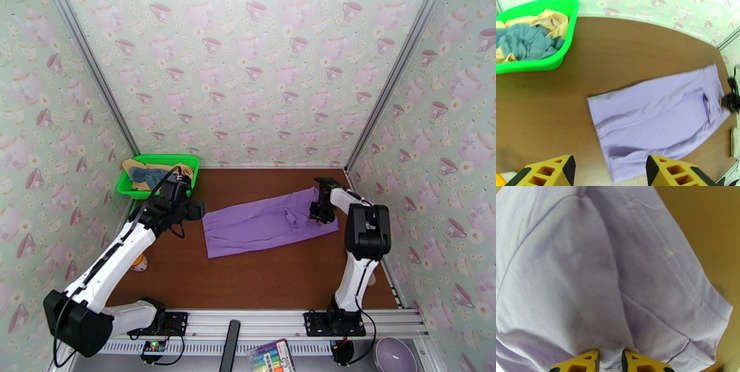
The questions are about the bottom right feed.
In which lateral direction, left or right, does the purple T-shirt at x=587, y=277 sit relative to the gripper?
Left.

Give me the depth of the purple T-shirt at x=587, y=277.
Around 7.4 cm.

